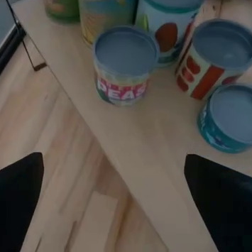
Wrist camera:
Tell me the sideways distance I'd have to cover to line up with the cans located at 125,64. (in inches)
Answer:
right 0.6 inches
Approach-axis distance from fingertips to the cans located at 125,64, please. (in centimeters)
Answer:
12.1 centimeters
